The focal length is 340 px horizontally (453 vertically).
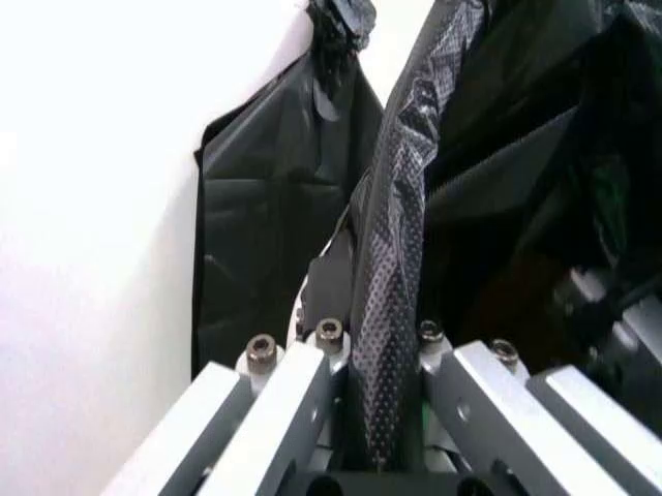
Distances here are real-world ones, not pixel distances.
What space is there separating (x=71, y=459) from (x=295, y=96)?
0.419 meters

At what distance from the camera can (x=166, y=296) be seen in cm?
41.5

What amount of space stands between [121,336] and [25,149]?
177mm

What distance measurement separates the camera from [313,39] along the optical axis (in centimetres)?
38.5

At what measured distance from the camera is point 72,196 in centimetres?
35.4

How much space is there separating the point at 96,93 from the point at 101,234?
4.44 inches

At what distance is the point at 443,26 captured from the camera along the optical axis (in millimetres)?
108

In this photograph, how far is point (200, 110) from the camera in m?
0.388

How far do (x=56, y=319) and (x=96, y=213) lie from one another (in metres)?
0.099

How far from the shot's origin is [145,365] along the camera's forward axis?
41.9 centimetres

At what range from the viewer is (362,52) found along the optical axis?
1.291 feet

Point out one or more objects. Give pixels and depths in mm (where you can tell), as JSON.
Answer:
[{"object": "flat black bag", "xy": [269, 238], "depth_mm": 393}, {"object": "garbage bag", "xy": [398, 228]}]

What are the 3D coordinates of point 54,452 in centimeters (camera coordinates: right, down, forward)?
(-32.2, 17.7, 39.0)

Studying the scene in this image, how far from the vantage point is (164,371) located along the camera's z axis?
432mm

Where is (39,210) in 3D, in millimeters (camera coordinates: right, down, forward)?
(-299, -32, 344)
